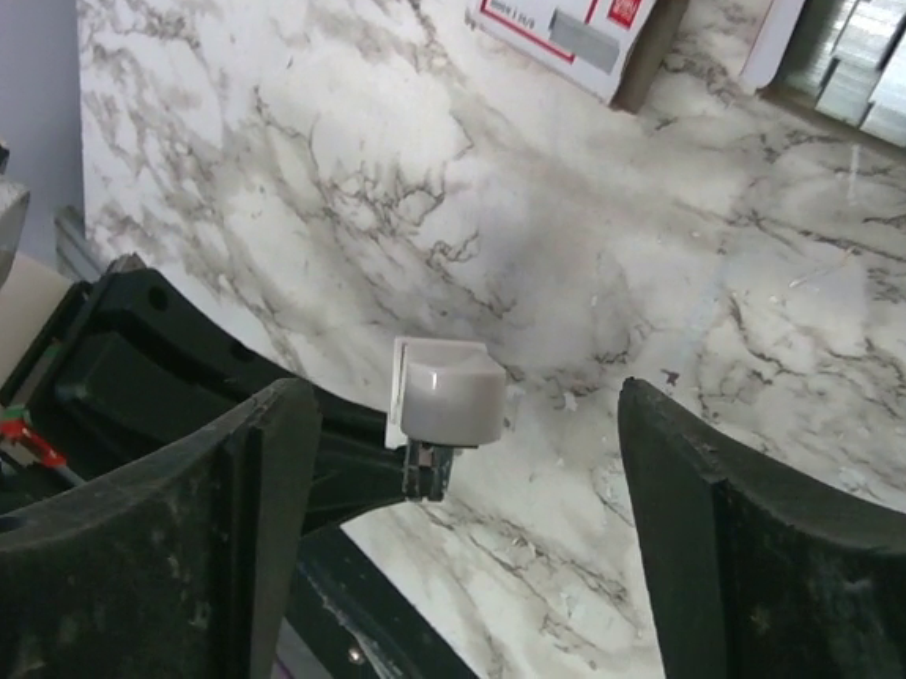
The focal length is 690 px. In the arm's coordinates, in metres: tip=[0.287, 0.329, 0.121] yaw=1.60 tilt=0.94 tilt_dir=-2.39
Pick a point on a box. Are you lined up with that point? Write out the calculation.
Box: pixel (566, 2)
Spot straight below the gripper: (686, 308)
Error right in the picture ≈ -0.035 m
Error up in the picture ≈ 0.096 m
Picture right, in the arm's axes = (cos(yaw), sin(yaw)) = (cos(1.60), sin(1.60)) = (-0.029, 1.000)
Picture up, in the arm's axes = (-sin(yaw), cos(yaw)) = (-1.000, -0.029)
Move = error right × picture right + error up × picture up = -0.035 × (-0.029, 1.000) + 0.096 × (-1.000, -0.029) = (-0.095, -0.038) m
Target = tip + move = (0.287, 0.329) + (-0.095, -0.038) = (0.192, 0.291) m
Length of the move = √((-0.095)² + (-0.038)²) = 0.102 m
Lined up (within 0.02 m)? 0.102 ≥ 0.02, so no
